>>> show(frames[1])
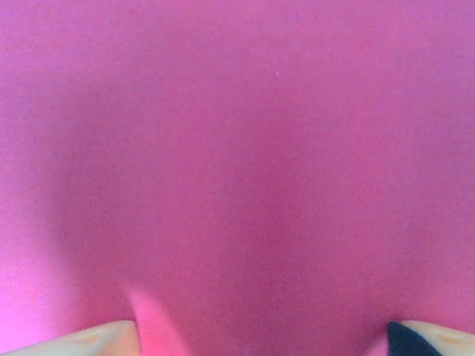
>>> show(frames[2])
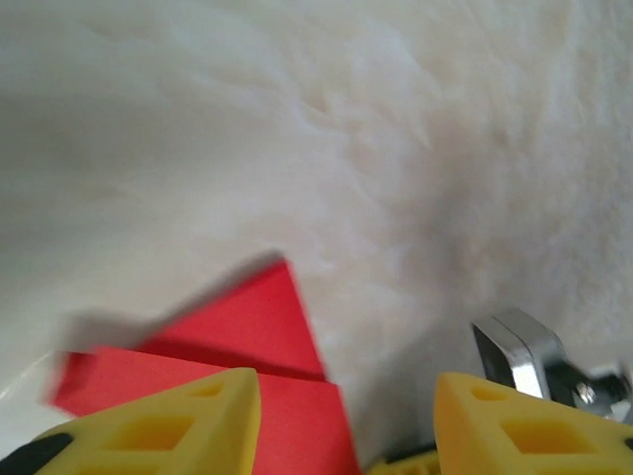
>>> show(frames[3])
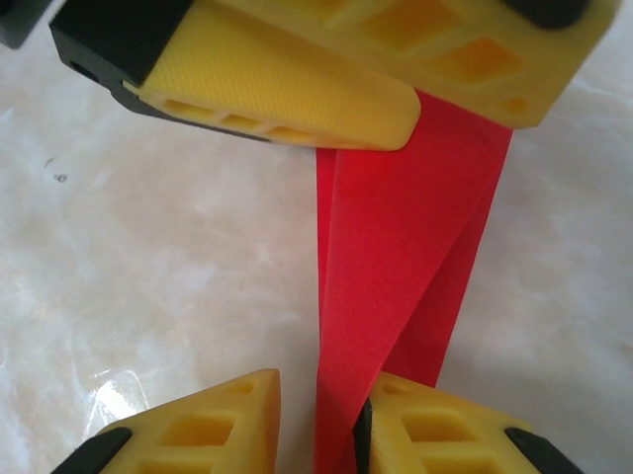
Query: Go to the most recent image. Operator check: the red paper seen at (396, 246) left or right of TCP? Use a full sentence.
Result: Measured against the claw, the red paper seen at (396, 246) lies right.
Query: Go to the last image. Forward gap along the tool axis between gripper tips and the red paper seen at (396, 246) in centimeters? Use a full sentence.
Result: Projected onto the approach axis, the distance from the fingertips to the red paper seen at (396, 246) comes to 0.8 centimetres.
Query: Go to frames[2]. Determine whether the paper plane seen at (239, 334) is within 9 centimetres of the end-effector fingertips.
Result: yep
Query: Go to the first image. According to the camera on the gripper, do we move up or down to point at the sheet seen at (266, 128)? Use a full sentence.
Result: To aim directly at the sheet seen at (266, 128), the end effector must shift, in its own camera frame, up.
